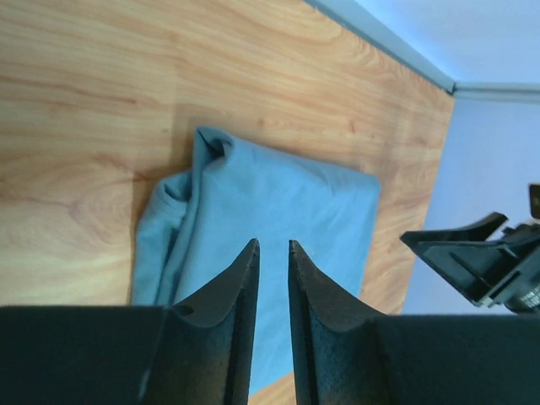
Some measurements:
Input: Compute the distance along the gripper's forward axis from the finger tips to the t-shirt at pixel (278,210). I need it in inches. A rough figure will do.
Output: Something like 3 inches.
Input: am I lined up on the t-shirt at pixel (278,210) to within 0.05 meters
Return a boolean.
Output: false
